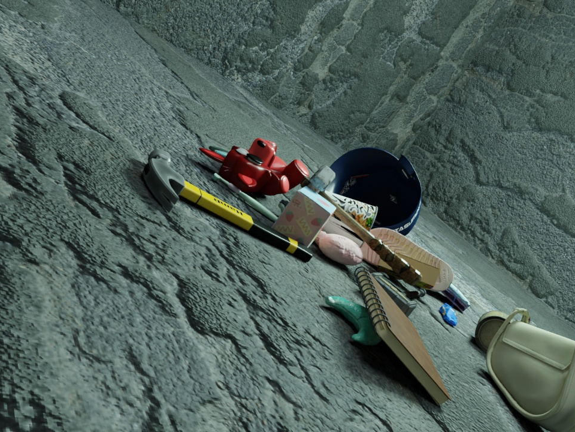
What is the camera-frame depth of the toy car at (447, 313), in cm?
128.2
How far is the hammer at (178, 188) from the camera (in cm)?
91.7
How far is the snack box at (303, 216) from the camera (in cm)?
105.4
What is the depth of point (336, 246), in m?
1.096
